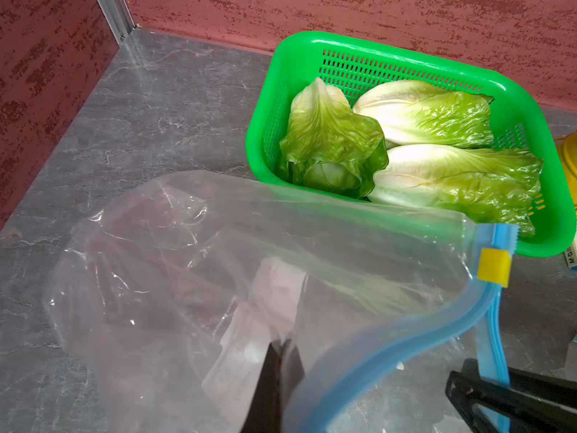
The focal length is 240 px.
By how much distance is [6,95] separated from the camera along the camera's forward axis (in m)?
0.318

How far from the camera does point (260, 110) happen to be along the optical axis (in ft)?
0.938

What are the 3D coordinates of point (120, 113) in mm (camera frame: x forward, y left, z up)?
(383, 271, 155)

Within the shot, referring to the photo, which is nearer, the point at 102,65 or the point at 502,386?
the point at 502,386

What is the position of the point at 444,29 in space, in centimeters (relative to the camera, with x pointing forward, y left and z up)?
(43.6, -27.7, 31.0)

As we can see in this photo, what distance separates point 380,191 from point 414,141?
80 mm

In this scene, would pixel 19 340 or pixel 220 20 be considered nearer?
pixel 19 340

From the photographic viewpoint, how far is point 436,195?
28.1 centimetres

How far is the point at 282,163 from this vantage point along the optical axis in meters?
0.311

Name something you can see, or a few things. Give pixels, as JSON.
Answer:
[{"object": "yellow slider", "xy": [494, 262]}, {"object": "clear zipper bag", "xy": [201, 262]}]

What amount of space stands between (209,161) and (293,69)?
0.596ft

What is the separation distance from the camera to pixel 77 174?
0.334m

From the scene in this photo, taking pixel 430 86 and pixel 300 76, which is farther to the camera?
pixel 300 76

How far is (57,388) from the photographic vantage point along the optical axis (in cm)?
24.2

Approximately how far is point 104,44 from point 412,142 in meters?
0.589

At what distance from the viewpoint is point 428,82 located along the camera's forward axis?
1.236 ft

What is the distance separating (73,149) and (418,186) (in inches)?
18.72

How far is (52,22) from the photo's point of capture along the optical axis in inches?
14.25
